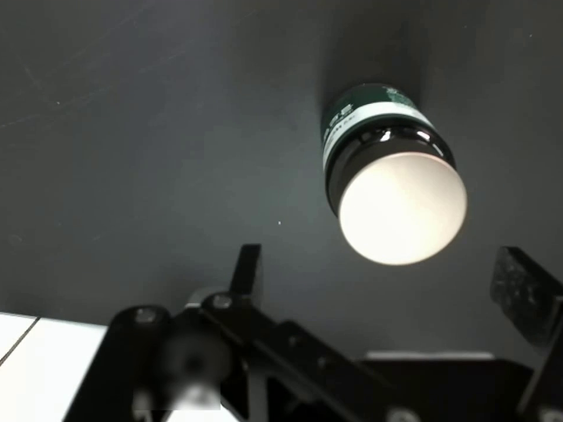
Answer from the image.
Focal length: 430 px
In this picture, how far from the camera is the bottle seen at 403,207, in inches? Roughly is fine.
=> ~7 in.
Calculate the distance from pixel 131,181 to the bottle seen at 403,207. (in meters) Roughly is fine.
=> ~0.21 m.
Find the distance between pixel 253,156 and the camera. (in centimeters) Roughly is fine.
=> ~30 cm.
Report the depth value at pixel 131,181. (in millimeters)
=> ~314 mm.
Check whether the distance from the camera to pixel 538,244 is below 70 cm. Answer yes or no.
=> Yes.
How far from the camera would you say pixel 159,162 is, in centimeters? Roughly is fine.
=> ~30 cm.
